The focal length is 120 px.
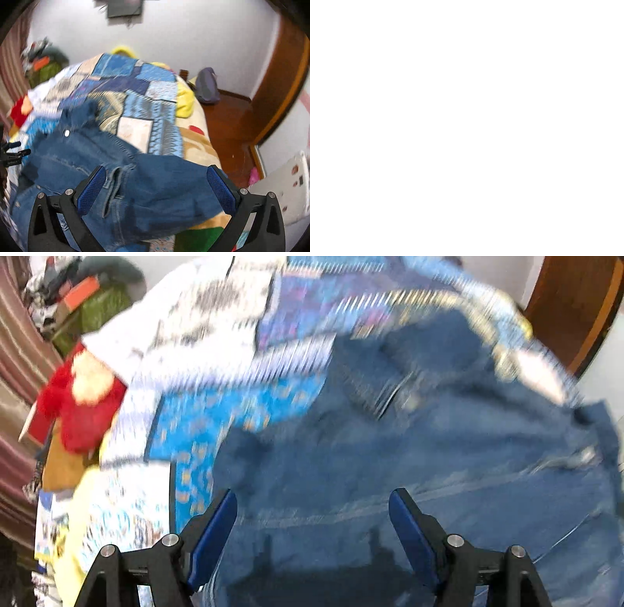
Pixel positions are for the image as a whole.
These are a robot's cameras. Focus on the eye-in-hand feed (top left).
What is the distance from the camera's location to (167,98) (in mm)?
434

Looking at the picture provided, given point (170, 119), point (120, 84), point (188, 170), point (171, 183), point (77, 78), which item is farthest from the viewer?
point (77, 78)

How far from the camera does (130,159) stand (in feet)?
0.863

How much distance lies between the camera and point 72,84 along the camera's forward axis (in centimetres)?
52.4

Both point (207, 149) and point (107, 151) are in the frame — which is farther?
point (207, 149)

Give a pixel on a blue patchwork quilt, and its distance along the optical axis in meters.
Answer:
(136, 81), 0.494 meters

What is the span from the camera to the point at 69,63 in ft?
3.926

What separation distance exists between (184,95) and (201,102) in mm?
1032

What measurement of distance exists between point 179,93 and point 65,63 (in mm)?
1829

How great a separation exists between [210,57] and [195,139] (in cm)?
143.4

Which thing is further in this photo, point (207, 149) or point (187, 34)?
point (187, 34)

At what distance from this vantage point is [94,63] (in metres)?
0.602

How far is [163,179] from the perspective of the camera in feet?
0.637

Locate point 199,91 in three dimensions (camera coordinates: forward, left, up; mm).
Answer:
(1333, -523, 478)

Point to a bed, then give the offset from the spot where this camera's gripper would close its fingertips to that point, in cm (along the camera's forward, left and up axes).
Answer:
(195, 147), offset (17.1, -10.4, -0.7)

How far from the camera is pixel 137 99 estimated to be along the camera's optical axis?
398 millimetres

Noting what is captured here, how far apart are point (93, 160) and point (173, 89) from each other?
0.391 m

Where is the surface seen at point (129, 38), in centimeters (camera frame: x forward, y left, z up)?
(107.1, 31.3, 109.8)

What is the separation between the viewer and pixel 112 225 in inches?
5.70
